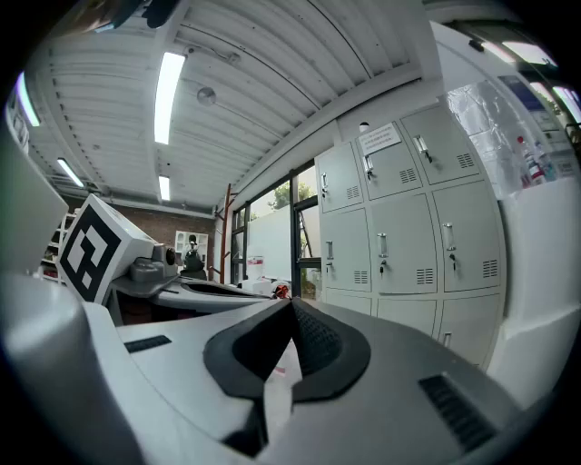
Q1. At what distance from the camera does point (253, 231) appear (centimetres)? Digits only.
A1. 303.7

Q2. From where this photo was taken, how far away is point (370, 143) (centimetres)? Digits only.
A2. 64.2

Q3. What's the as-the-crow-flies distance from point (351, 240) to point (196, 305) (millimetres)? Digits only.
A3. 712

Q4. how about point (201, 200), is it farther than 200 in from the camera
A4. no

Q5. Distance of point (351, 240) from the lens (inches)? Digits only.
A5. 27.0

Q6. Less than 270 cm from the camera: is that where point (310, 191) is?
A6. yes

